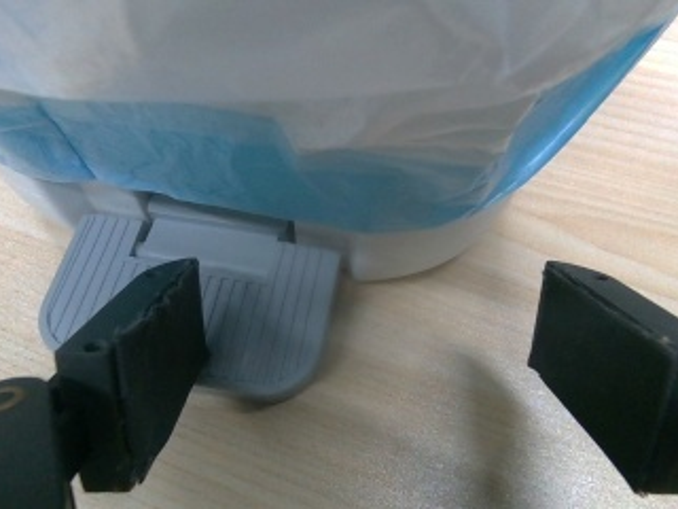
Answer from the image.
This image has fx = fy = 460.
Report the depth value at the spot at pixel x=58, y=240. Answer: about 13.4 cm
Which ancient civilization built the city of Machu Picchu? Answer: Machu Picchu was built by the Inca civilization.
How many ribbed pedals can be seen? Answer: Just one
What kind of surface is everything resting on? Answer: A light wood-grain surface
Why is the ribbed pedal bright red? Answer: The ribbed pedal is actually grey, not bright red.
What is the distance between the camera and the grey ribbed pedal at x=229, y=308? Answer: about 9.5 cm
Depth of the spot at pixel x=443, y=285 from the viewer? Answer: about 13.1 cm
